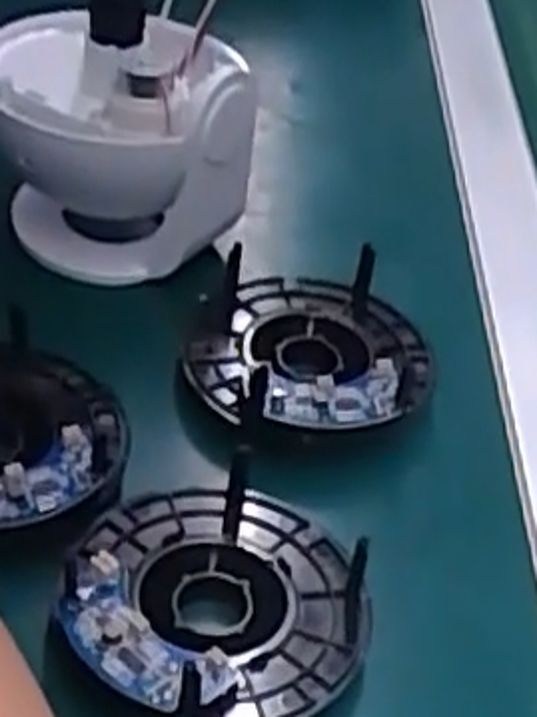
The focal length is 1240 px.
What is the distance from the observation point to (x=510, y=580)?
46.4cm

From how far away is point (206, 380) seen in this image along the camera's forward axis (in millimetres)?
500

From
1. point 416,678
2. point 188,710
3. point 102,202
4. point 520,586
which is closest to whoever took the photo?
point 188,710

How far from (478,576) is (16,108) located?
0.262 meters

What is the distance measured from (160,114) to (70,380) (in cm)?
11.3

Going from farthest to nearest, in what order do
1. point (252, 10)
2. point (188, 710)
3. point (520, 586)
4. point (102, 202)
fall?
1. point (252, 10)
2. point (102, 202)
3. point (520, 586)
4. point (188, 710)

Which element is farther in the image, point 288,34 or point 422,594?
point 288,34

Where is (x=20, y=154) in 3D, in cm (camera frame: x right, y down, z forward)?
(-10.4, -8.4, 52.8)

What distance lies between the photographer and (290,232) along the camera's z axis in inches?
24.38

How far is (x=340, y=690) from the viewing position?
392 millimetres

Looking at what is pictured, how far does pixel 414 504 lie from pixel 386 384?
48 millimetres

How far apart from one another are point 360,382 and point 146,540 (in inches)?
4.44

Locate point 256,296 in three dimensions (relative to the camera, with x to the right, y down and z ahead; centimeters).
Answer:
(-0.5, -2.6, 54.6)

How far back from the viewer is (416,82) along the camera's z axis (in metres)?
0.756

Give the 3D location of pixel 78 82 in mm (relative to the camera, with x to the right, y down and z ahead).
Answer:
(-81, -116, 541)

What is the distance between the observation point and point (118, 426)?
0.461m

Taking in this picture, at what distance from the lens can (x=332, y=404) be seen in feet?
1.556

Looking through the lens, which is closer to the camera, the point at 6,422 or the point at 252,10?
the point at 6,422

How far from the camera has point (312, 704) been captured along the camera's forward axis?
383 millimetres

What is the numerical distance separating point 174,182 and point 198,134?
1.35 inches

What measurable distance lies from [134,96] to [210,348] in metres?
0.105

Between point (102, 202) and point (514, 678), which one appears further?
point (102, 202)

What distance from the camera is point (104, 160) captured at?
20.13 inches
